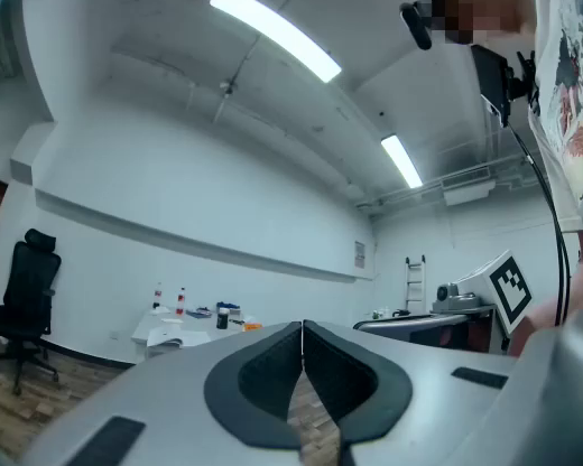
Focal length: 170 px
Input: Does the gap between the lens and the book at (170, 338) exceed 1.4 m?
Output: No.
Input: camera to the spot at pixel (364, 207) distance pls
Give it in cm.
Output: 375.4
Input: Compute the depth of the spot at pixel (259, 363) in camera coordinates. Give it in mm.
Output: 64
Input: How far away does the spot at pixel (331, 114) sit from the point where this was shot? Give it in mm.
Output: 2087
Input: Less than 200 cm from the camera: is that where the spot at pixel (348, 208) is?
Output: No.
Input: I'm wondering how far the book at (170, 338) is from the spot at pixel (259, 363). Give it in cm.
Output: 99.8
